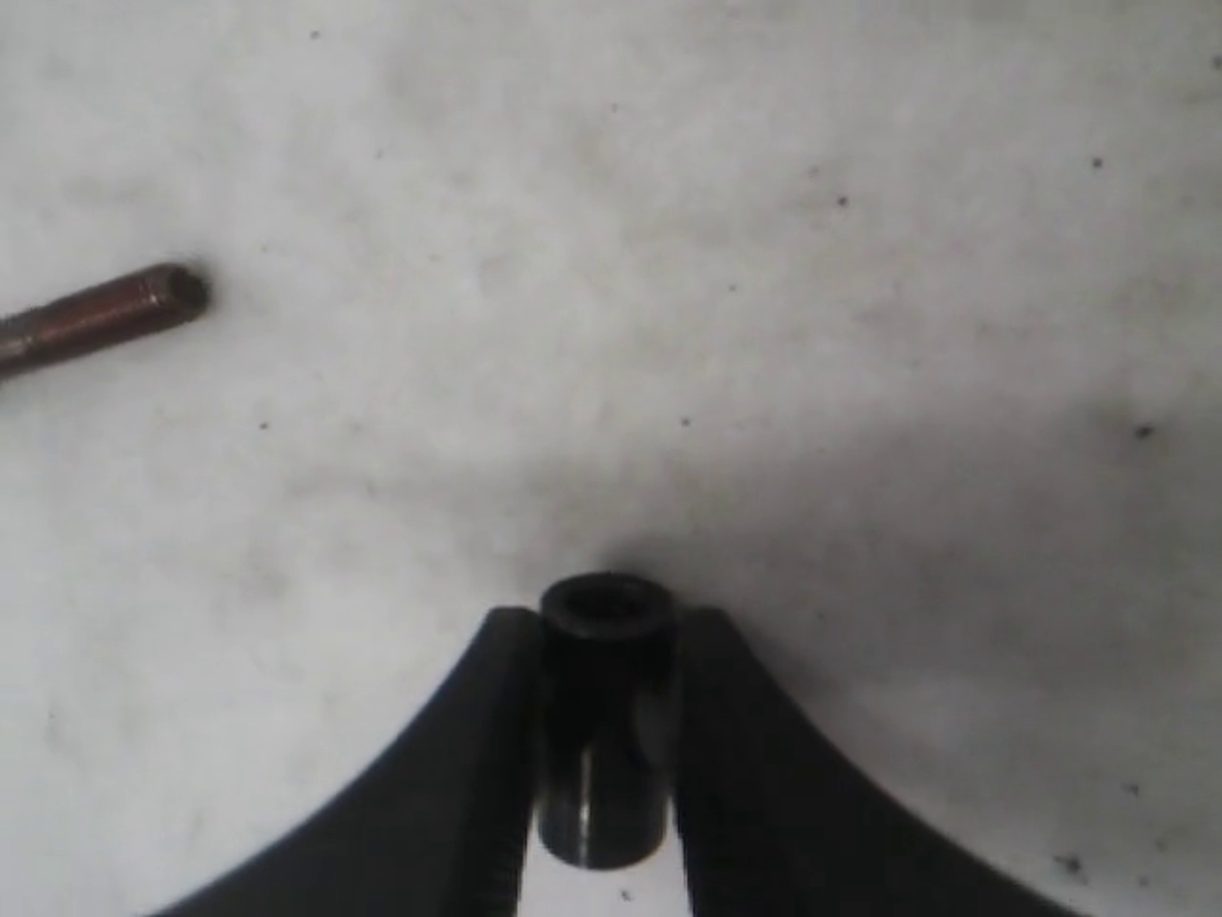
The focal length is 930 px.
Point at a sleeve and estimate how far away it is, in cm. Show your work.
Pixel: (604, 726)
Endpoints: (604, 870), (612, 574)
Size in pixels = sqrt((612 - 604)**2 + (870 - 574)**2) = 296 px
Actual size ~ 3.4 cm
Depth = focal length * actual size / size in pixels = 930 * 3.4 / 296 = 10.7 cm
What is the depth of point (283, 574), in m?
0.147
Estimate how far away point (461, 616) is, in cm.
13.5
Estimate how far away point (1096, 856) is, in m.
0.107
